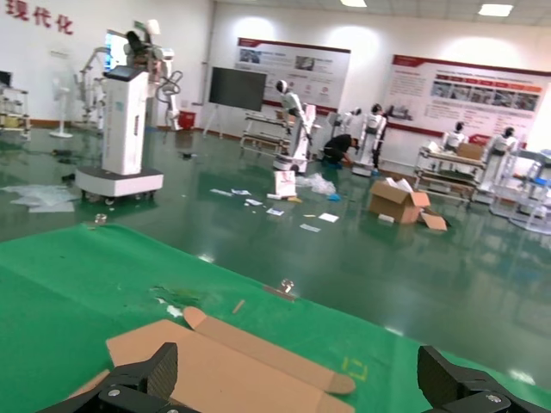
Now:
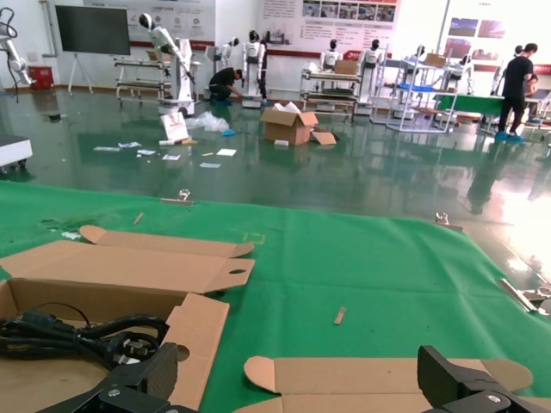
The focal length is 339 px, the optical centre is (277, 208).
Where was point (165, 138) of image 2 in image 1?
[273, 192]
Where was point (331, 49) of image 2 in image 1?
[456, 131]
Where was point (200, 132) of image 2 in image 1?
[306, 191]
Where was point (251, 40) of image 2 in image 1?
[374, 113]
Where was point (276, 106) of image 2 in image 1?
[388, 180]
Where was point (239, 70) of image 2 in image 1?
[356, 139]
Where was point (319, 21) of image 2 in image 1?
[448, 102]
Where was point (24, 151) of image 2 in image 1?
[156, 183]
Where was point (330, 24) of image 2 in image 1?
[459, 106]
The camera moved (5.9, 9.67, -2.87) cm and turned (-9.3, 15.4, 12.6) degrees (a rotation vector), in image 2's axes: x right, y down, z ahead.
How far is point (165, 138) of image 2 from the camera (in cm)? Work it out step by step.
In image 1: (273, 192)
Lens distortion: small
Without the rotation = (273, 192) rotated by (9.3, -15.4, -12.6) degrees = (169, 146)
Shift in y = 146 - 138 = 8 px, too small to triangulate
Depth ≈ 412.4 cm
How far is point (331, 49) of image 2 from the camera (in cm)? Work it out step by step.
In image 1: (456, 131)
Lens distortion: small
Without the rotation = (456, 131) rotated by (9.3, -15.4, -12.6) degrees = (333, 54)
Shift in y = 54 - 49 = 5 px, too small to triangulate
Depth ≈ 599.0 cm
